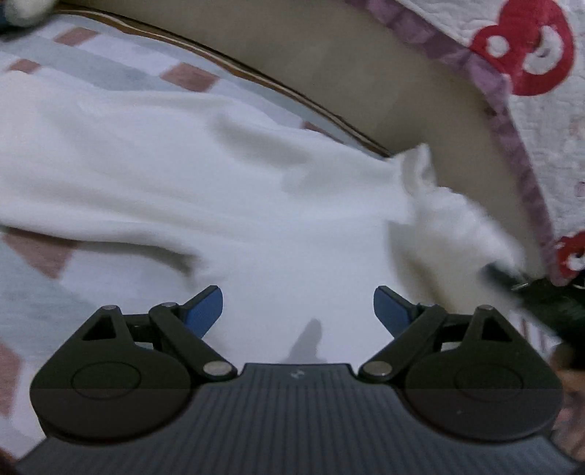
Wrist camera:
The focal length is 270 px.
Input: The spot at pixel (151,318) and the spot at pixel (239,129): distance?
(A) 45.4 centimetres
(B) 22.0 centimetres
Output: (B) 22.0 centimetres
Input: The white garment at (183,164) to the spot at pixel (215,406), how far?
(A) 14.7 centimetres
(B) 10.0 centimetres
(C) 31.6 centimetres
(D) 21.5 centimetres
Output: (D) 21.5 centimetres
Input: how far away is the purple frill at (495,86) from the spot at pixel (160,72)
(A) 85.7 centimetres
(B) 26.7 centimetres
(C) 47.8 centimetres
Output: (C) 47.8 centimetres
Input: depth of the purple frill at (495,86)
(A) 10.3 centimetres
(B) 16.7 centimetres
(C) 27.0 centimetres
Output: (C) 27.0 centimetres
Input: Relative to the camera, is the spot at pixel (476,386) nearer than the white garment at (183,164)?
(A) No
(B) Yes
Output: (B) Yes
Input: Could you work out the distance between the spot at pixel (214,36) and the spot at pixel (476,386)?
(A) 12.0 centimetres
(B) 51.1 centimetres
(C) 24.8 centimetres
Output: (B) 51.1 centimetres
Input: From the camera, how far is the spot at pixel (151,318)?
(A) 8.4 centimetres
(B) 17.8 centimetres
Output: (A) 8.4 centimetres
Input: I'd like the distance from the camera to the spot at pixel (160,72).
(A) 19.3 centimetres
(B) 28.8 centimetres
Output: (B) 28.8 centimetres
